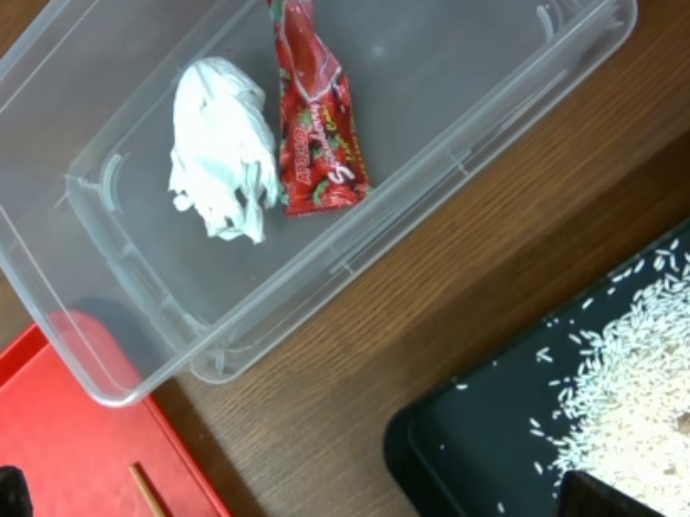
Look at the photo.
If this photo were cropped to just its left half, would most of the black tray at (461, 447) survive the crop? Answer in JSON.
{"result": "no"}
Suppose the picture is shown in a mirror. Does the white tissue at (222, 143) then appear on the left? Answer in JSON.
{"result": "no"}
